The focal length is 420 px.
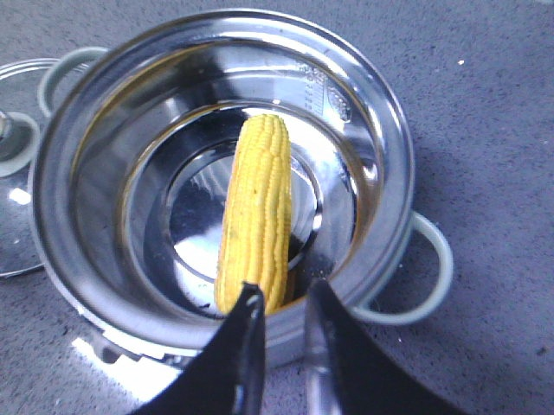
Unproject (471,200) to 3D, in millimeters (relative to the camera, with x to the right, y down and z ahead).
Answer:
(171, 1, 383)

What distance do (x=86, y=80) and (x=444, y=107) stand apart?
0.322 m

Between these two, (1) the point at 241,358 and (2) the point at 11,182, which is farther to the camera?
(2) the point at 11,182

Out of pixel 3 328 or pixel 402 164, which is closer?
pixel 402 164

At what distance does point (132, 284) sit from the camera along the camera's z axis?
0.969ft

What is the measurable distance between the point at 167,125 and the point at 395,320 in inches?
9.03

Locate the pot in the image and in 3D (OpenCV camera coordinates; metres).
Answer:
(385, 122), at (0.066, -0.048, 0.266)

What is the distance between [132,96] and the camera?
313mm

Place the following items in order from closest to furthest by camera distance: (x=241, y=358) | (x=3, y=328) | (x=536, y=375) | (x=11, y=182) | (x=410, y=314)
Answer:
(x=241, y=358)
(x=410, y=314)
(x=536, y=375)
(x=3, y=328)
(x=11, y=182)

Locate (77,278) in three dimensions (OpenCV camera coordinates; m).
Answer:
(-0.113, 0.045, 0.238)

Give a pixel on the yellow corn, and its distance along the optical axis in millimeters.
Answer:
[254, 208], 277 millimeters

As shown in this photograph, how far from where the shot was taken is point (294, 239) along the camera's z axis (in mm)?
352

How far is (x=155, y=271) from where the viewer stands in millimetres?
327

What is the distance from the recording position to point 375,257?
9.18 inches

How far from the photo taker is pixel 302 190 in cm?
36.5

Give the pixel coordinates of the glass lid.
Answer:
[17,173]

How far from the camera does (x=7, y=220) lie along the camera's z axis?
15.62 inches

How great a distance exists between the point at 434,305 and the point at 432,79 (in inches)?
11.00

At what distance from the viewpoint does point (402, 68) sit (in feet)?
1.454

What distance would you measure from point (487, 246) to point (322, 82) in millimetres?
202
